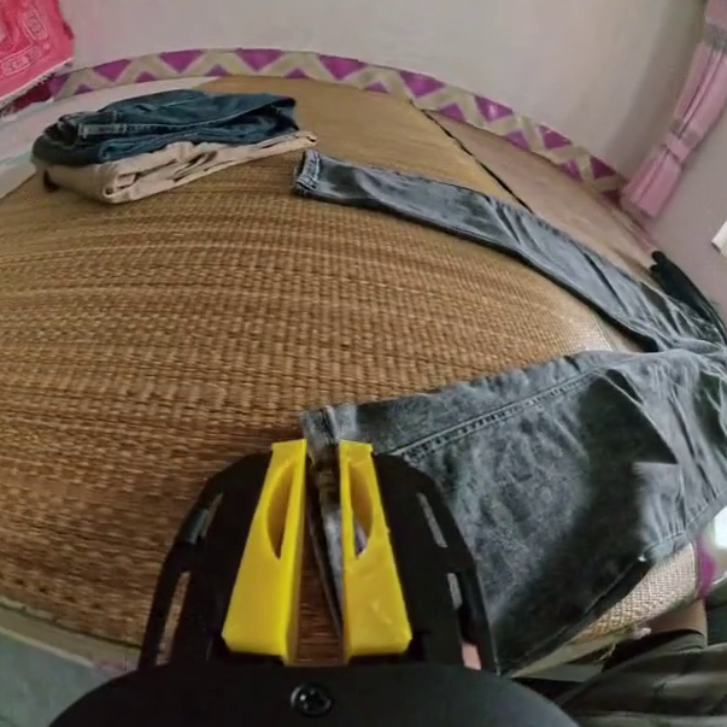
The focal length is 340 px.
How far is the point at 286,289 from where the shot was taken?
0.861 feet

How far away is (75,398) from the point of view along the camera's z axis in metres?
0.160

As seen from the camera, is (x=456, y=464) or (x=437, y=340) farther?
(x=437, y=340)

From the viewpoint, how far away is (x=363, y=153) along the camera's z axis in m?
0.565

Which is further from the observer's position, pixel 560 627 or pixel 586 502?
pixel 586 502

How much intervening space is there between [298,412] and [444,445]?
3.61 inches

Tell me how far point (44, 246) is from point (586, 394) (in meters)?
0.557

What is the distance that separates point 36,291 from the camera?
0.211 meters

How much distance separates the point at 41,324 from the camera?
0.621ft

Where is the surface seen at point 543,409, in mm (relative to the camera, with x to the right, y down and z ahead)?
(141, 30, 246)

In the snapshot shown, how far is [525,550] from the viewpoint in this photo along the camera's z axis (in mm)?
176

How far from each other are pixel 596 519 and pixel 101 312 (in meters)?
0.397

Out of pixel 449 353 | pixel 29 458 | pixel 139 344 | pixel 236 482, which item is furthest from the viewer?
pixel 449 353

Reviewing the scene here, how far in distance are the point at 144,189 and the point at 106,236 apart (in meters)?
0.088

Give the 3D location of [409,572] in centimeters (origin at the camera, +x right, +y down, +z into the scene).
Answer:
(1.2, 4.7, 6.8)

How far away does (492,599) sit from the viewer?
150 millimetres

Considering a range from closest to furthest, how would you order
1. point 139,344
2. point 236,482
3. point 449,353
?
1. point 236,482
2. point 139,344
3. point 449,353

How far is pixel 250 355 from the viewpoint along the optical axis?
21.2 cm

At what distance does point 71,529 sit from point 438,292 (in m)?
0.324

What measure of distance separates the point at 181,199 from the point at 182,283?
0.171 metres

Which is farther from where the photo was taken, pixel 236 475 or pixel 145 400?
pixel 145 400

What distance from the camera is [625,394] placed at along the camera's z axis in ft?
0.889

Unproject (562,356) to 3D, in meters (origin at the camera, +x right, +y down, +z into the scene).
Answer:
(0.196, -0.015, 0.309)
